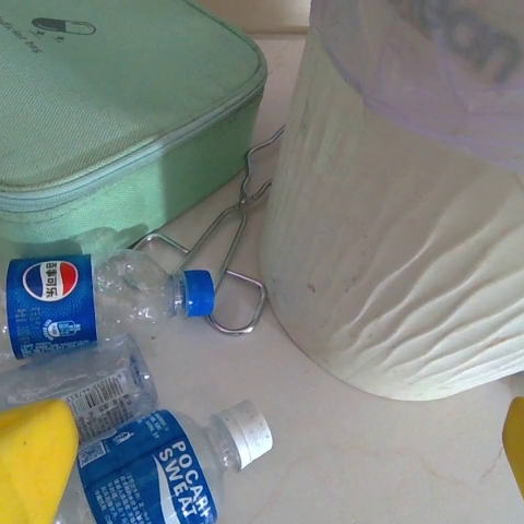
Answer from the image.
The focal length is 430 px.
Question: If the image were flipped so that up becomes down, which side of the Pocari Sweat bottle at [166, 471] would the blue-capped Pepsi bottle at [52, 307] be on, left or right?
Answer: Left.

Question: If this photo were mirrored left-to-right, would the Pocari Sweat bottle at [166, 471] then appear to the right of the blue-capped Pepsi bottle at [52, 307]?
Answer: No.

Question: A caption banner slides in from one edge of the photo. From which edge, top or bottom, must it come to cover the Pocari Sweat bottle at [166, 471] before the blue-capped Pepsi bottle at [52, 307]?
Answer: Bottom.

